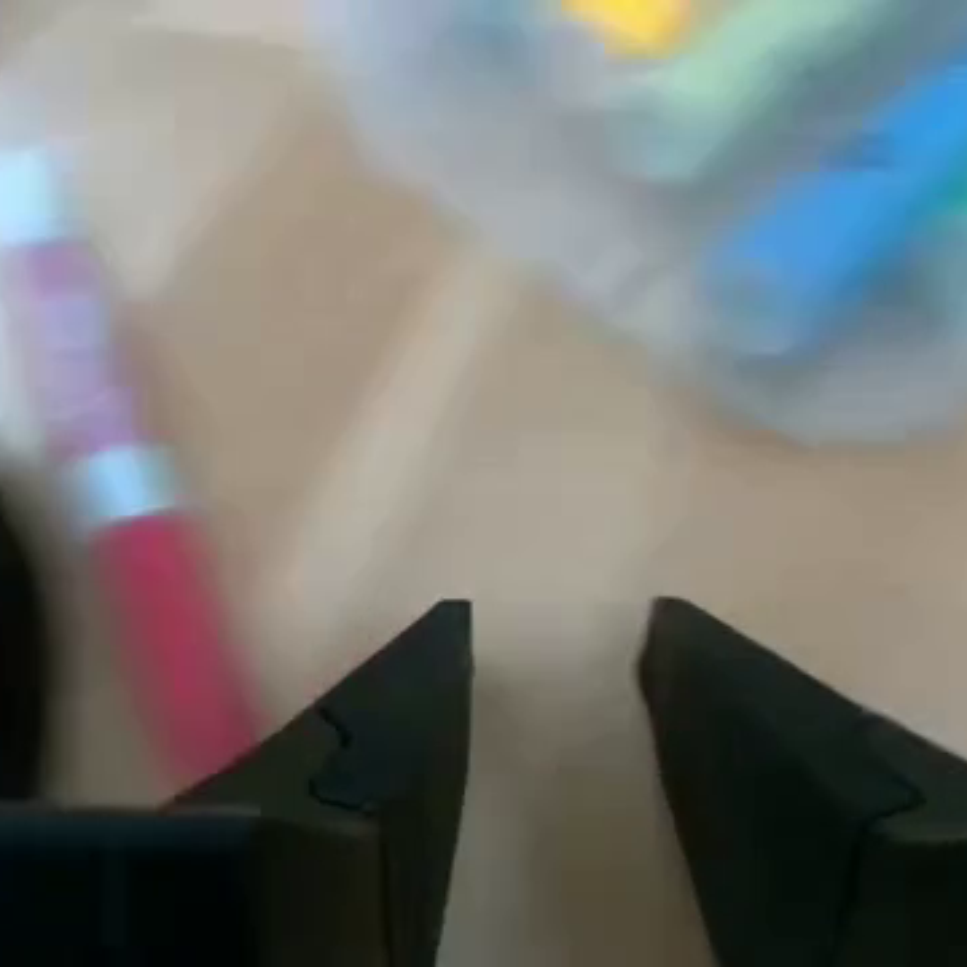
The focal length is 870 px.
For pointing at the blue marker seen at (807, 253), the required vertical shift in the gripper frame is up.
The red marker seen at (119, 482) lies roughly 6.5 centimeters from the fingertips.
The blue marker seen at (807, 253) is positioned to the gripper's right.
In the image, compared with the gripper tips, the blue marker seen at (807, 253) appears higher.
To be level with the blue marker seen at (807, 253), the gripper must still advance 3.0 centimeters.
